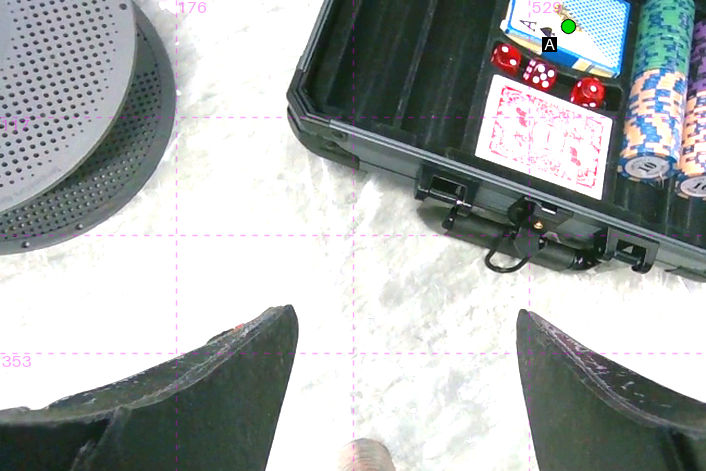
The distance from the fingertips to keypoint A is 0.284 metres.
